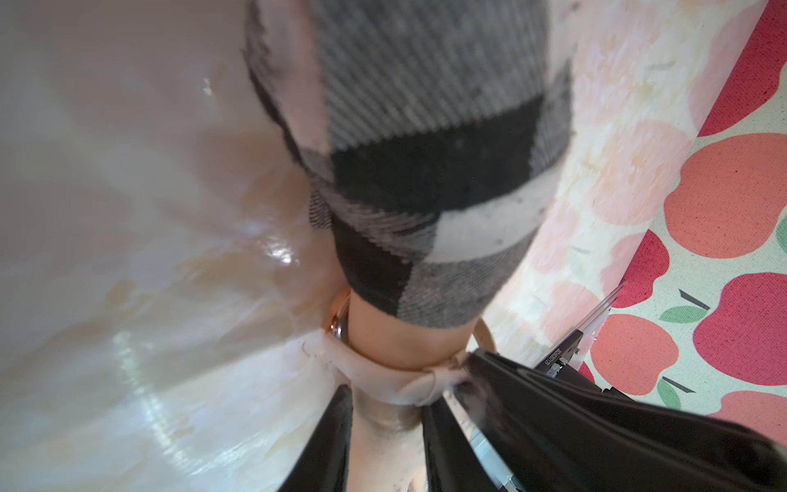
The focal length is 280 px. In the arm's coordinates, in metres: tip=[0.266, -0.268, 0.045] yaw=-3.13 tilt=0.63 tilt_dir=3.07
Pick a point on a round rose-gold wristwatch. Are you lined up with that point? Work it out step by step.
Round rose-gold wristwatch: pixel (338, 323)
Going straight down, the gripper lands at: (390, 397)
Error right in the picture ≈ -0.006 m
Error up in the picture ≈ 0.017 m
Picture right, in the arm's axes = (cos(yaw), sin(yaw)) = (cos(-3.13), sin(-3.13)) = (-1.000, -0.012)
Picture up, in the arm's axes = (-sin(yaw), cos(yaw)) = (0.012, -1.000)
Move = error right · picture right + error up · picture up = -0.006 · (-1.000, -0.012) + 0.017 · (0.012, -1.000) = (0.006, -0.017) m
Goal = tip + move = (0.266, -0.268) + (0.006, -0.017) = (0.272, -0.285) m
Length of the move = √(0.006² + (-0.017)²) = 0.018 m
Lined up (within 0.02 m)? 0.018 < 0.02, so yes
